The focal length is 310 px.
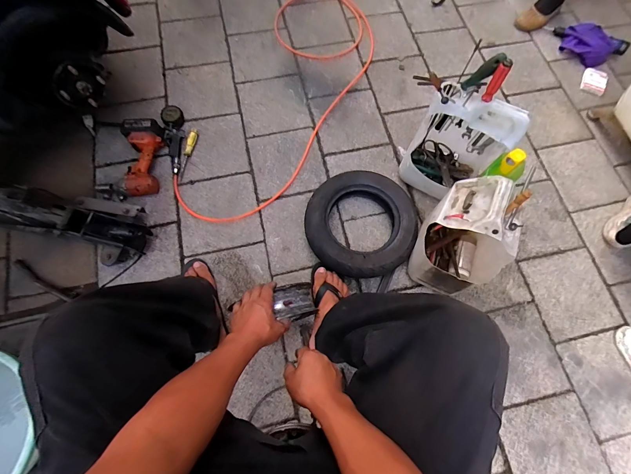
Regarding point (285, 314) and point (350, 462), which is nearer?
point (350, 462)

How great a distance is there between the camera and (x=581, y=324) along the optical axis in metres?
0.91

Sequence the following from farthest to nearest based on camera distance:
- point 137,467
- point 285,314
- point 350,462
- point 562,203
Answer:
1. point 562,203
2. point 285,314
3. point 350,462
4. point 137,467

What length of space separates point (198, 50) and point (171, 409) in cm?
124.9

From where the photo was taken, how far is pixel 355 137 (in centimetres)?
107.7

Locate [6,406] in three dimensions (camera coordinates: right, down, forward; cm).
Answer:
(-103.6, 56.8, 103.8)

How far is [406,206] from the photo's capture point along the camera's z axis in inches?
36.04

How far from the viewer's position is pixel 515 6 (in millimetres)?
1309

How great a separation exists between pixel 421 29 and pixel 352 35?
0.936 feet

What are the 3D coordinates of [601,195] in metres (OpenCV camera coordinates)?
(0.961, -0.140, 1.042)

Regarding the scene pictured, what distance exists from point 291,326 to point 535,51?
1415 millimetres

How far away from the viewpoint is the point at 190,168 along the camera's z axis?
1012mm

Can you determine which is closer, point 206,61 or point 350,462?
point 350,462

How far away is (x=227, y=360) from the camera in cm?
48.7

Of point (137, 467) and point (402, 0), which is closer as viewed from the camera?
point (137, 467)

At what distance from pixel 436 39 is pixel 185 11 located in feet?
3.30

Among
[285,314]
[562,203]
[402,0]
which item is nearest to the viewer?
[285,314]

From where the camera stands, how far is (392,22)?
4.127 feet

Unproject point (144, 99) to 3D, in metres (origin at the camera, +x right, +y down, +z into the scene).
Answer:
(-0.559, -0.448, 1.011)

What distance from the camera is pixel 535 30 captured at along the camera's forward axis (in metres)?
1.26

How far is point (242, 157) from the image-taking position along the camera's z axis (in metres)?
1.05

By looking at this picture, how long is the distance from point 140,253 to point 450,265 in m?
0.92

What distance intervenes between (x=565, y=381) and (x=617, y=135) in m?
0.90
